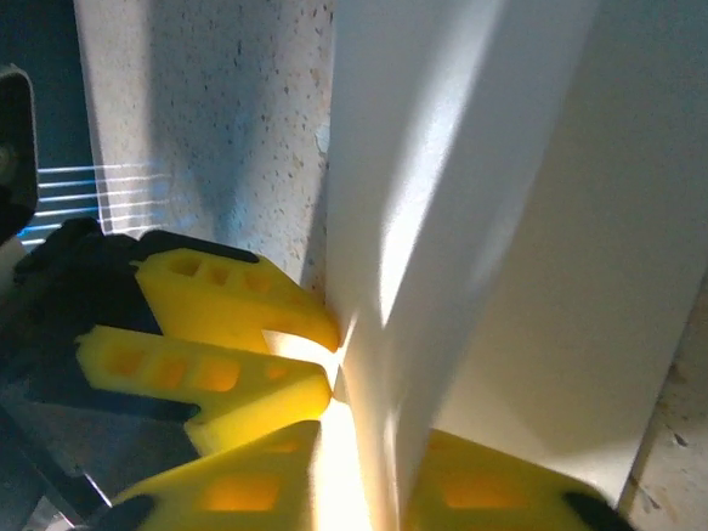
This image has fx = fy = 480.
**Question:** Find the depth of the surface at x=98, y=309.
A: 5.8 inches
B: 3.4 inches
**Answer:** A

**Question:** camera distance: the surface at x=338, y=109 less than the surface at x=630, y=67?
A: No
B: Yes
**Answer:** A

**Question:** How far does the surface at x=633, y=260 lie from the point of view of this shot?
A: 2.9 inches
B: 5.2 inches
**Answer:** A

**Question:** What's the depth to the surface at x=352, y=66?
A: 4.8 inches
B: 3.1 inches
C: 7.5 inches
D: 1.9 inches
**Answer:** A

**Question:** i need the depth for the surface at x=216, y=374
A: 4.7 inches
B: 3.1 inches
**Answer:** A

